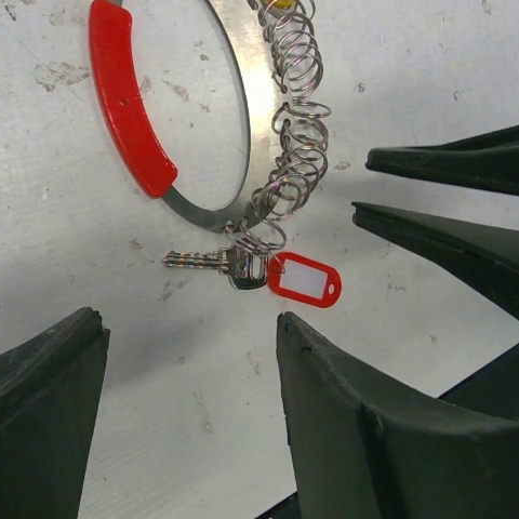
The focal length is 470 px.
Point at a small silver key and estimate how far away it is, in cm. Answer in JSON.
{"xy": [234, 262], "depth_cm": 22.2}
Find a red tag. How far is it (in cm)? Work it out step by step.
Position in the image: (303, 280)
Opposite edges: (297, 301), (311, 260)
Span in the image = √((311 - 297)² + (301 - 260)²) = 43 px
Actual span ≈ 2.2 cm
Depth = focal length × actual span / span in the image = 470 × 2.2 / 43 = 24.0 cm
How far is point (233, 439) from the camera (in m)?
0.228
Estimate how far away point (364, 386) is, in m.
0.085
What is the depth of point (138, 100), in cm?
19.6
